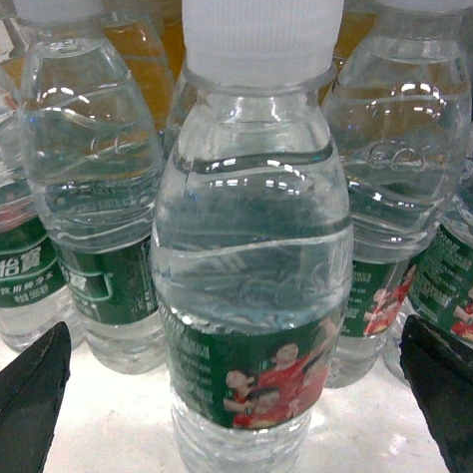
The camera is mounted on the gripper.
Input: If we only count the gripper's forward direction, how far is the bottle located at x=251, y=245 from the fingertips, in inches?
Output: The approach depth from the fingertips to the bottle located at x=251, y=245 is about 0.2 in.
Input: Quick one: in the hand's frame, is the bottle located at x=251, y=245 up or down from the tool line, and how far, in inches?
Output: The up/down offset of the bottle located at x=251, y=245 from the tool axis, in the tool frame, is 0.9 in up.
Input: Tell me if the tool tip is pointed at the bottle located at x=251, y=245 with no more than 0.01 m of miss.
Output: nope
